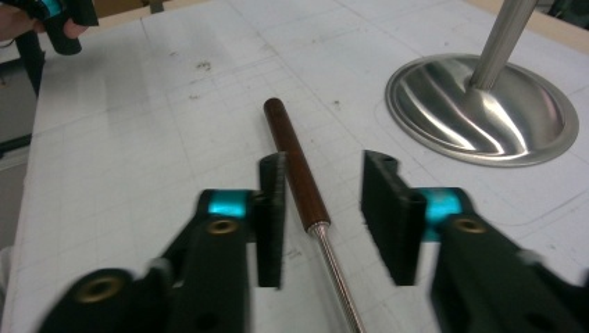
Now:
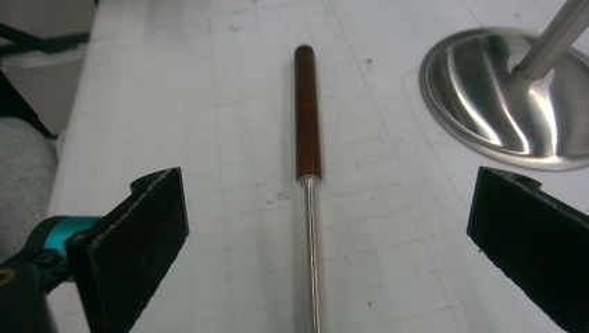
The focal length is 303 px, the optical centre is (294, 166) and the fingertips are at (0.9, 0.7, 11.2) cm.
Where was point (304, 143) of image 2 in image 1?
[304, 191]
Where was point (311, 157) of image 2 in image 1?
[315, 204]
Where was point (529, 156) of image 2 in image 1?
[505, 155]
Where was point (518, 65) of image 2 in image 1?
[471, 79]
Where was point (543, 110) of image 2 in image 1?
[501, 114]
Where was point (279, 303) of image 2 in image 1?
out of view
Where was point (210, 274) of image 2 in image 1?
out of view
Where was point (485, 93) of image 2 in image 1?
[447, 110]
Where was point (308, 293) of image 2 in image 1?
out of view
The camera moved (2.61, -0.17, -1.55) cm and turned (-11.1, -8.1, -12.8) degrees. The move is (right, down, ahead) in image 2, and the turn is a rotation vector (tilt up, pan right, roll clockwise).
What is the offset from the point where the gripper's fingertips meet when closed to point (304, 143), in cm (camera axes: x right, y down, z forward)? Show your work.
Same point in image 1: (304, 191)
Lens distortion: small
Without the rotation = (304, 191) rotated by (11.1, 8.1, 12.8) degrees = (348, 139)
Parallax in x = 348 - 304 = 44 px
Pixels from centre = 348 - 294 = 54 px
Depth = (focal length × move right - pixels from centre × move ahead) / parallax = (303 × 2.61 - 54 × (-1.55)) / 44 = (790.83 - (-83.7)) / 44 = 874.53 / 44 = 19.9 cm
Right of the camera = (x - centre x) × depth / focal length = (304 - 294) × 19.9 / 303 = 0.7 cm
Down from the camera = (y - centre y) × depth / focal length = (143 - 166) × 19.9 / 303 = -1.5 cm
Offset = (right, down, depth) - fingertips = (0.7, -1.5, 19.9) - (0.9, 0.7, 11.2) = (-0.2, -2.2, 8.7) cm
Is that point where the fingertips would close? no
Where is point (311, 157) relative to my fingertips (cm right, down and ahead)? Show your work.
Same point in image 1: (315, 204)
Lens distortion: small
Without the rotation = (315, 204) rotated by (11.1, 8.1, 12.8) degrees = (356, 154)
Parallax in x = 356 - 311 = 45 px
Pixels from centre = 356 - 294 = 62 px
Depth = (focal length × move right - pixels from centre × move ahead) / parallax = (303 × 2.61 - 62 × (-1.55)) / 45 = (790.83 - (-96.1)) / 45 = 886.93 / 45 = 19.7 cm
Right of the camera = (x - centre x) × depth / focal length = (311 - 294) × 19.7 / 303 = 1.1 cm
Down from the camera = (y - centre y) × depth / focal length = (157 - 166) × 19.7 / 303 = -0.6 cm
Offset = (right, down, depth) - fingertips = (1.1, -0.6, 19.7) - (0.9, 0.7, 11.2) = (0.2, -1.3, 8.5) cm
Is that point where the fingertips would close? no
